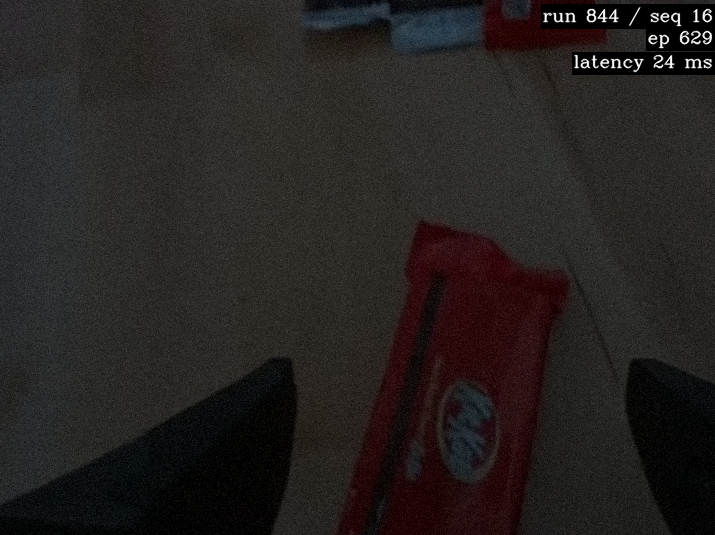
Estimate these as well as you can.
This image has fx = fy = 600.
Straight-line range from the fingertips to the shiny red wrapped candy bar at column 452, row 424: 1.0 centimeters.
